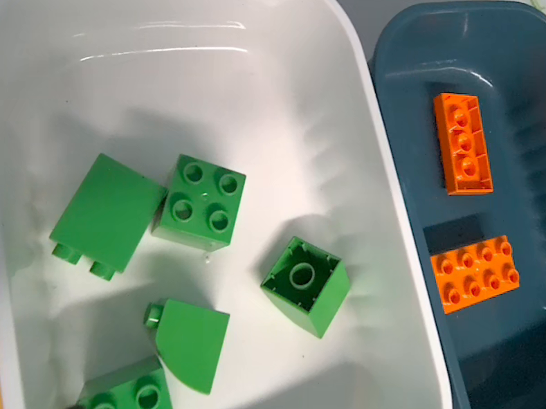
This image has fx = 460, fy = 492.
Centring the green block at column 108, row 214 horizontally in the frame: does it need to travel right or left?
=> right
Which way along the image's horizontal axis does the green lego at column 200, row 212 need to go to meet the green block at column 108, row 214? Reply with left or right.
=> left
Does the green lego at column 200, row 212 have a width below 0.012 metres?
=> no
